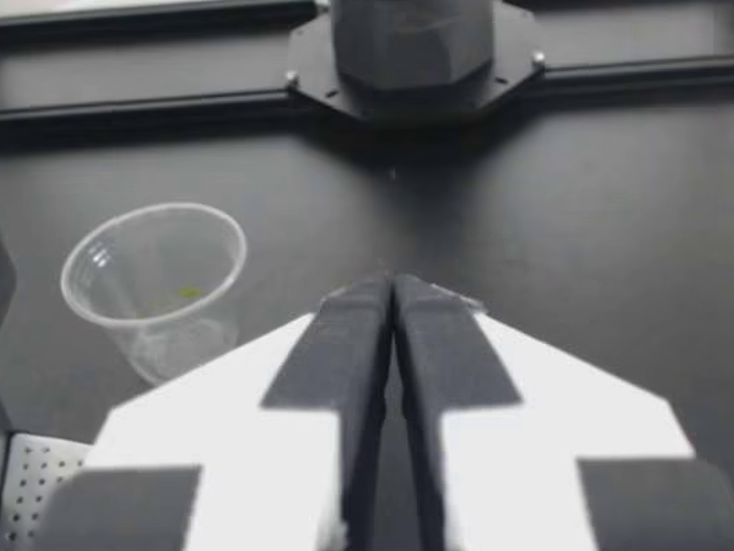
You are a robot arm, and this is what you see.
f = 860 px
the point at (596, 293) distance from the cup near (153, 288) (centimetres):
25.4
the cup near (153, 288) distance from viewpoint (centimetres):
49.7
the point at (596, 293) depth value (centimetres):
49.1
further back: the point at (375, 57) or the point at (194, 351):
point at (375, 57)
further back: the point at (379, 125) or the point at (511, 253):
point at (379, 125)
